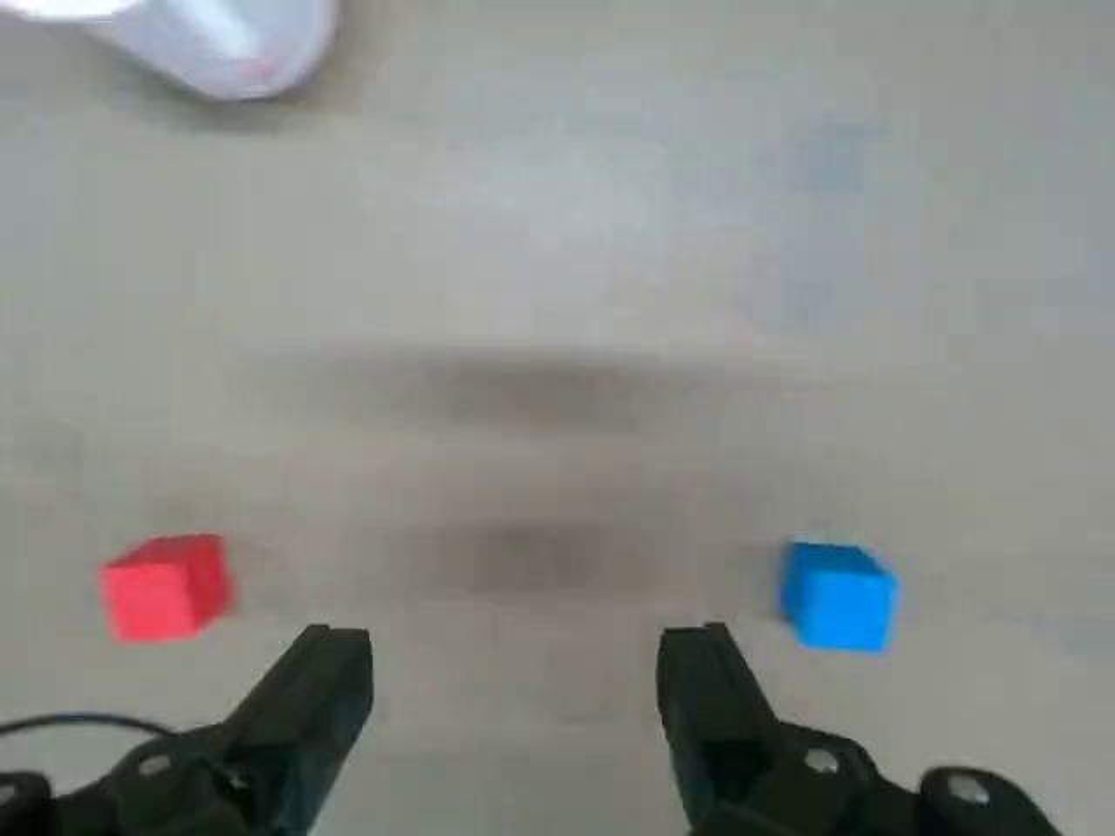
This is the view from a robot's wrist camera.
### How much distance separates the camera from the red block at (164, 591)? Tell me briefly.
Its depth is about 28.2 cm.

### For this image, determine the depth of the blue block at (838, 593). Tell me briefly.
About 28.1 cm.

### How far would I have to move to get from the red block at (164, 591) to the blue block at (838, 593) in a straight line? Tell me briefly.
Somewhere around 28.4 cm.

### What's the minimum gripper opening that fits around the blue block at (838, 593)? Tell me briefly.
Around 4.9 cm across.

